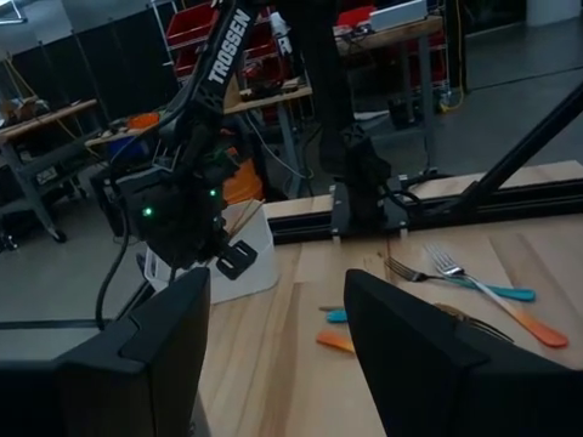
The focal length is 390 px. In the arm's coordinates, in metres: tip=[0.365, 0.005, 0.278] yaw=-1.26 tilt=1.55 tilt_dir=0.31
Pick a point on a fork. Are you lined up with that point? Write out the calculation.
Fork: pixel (550, 338)
Spot straight below the gripper: below the picture
Gap right in the picture: about 0.241 m
Gap up in the picture: about 0.227 m
Picture right, in the arm's axes = (cos(yaw), sin(yaw)) = (cos(-1.26), sin(-1.26)) = (0.306, -0.952)
Picture up, in the arm's axes = (-sin(yaw), cos(yaw)) = (0.952, 0.306)
Move = gap right * picture right + gap up * picture up = 0.241 * (0.306, -0.952) + 0.227 * (0.952, 0.306) = (0.290, -0.160) m
Target = tip + move = (0.365, 0.005) + (0.290, -0.160) = (0.655, -0.155) m
Length of the move = sqrt(0.290^2 + (-0.160)^2) = 0.331 m
Lined up (within 0.02 m)? 0.331 >= 0.02, so no
